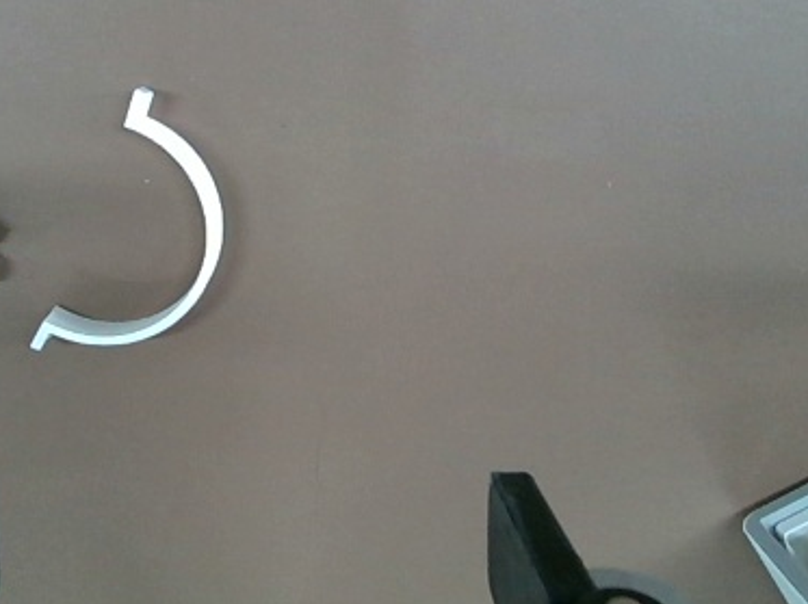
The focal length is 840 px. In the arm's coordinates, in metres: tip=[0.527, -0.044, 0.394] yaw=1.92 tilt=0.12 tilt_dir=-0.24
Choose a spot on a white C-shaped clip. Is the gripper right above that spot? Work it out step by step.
White C-shaped clip: at (63, 323)
Spot straight below the gripper: (323, 161)
Offset right in the picture ≈ -0.180 m
Offset up in the picture ≈ -0.110 m
Picture right, in the arm's axes = (cos(yaw), sin(yaw)) = (cos(1.92), sin(1.92)) = (-0.342, 0.940)
Picture up, in the arm's axes = (-sin(yaw), cos(yaw)) = (-0.940, -0.342)
Move = offset right · picture right + offset up · picture up = -0.180 · (-0.342, 0.940) + (-0.110) · (-0.940, -0.342) = (0.165, -0.132) m
New position = tip + move = (0.527, -0.044) + (0.165, -0.132) = (0.692, -0.176) m
Length of the move = √(0.165² + (-0.132)²) = 0.211 m
Lined up (within 0.02 m)? 0.211 ≥ 0.02, so no
